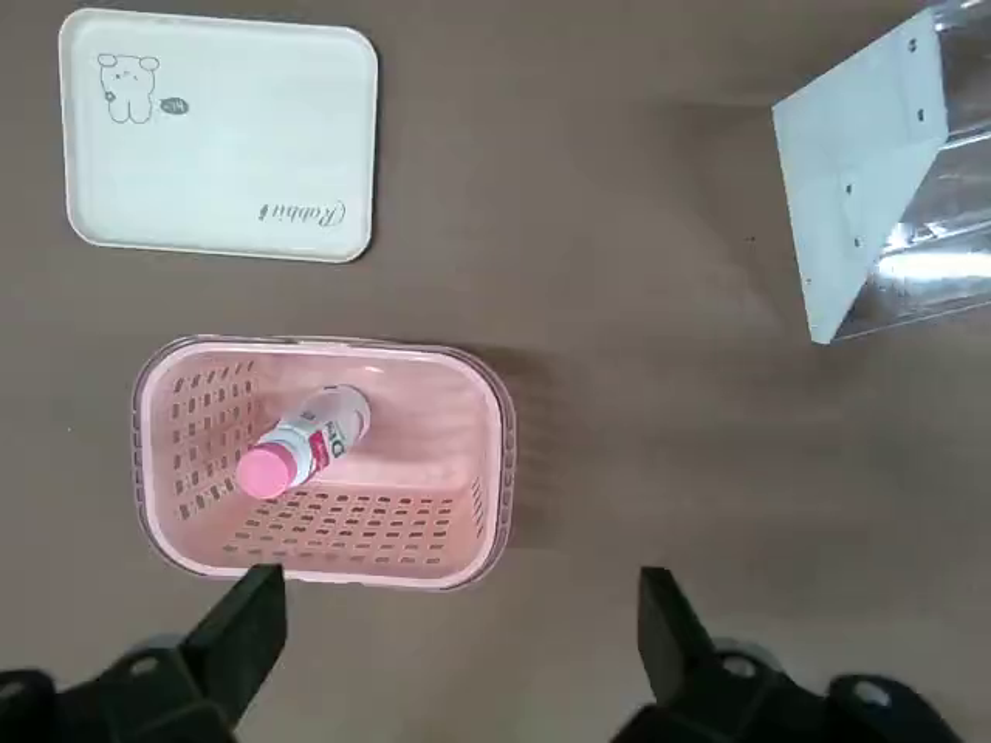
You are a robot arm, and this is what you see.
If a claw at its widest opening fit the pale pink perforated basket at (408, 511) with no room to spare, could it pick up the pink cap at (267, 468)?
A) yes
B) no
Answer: A) yes
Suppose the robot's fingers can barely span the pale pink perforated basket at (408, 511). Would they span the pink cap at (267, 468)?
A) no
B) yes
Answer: B) yes
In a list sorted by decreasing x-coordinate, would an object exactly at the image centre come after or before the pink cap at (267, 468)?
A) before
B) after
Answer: A) before
